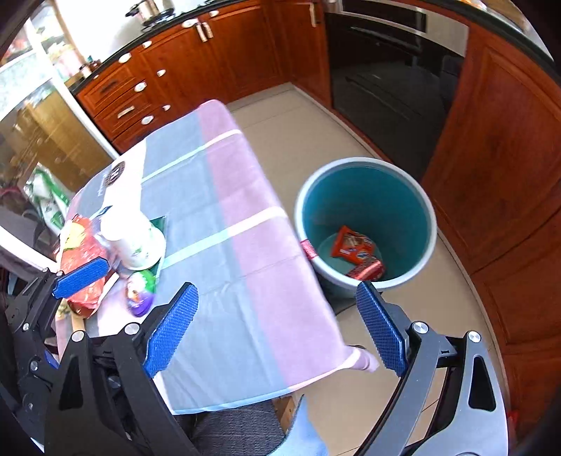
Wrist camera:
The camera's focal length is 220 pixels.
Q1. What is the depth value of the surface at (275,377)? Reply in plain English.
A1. The surface at (275,377) appears at a camera distance of 18.7 cm.

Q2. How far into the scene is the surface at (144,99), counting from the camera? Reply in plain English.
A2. The camera sees the surface at (144,99) at a depth of 91.8 cm.

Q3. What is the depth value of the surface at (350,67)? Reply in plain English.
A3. The image puts the surface at (350,67) at a depth of 62.1 cm.

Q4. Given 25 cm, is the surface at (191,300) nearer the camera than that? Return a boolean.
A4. True

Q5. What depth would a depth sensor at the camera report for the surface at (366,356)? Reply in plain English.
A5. The image puts the surface at (366,356) at a depth of 23.8 cm.

